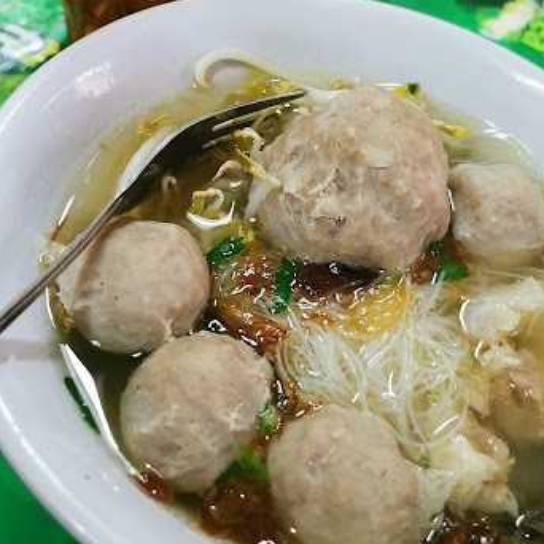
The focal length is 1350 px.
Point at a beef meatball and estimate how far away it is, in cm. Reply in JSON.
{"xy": [358, 182], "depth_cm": 39.5}
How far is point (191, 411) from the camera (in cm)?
35.2
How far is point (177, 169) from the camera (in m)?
0.428
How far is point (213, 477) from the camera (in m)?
0.354
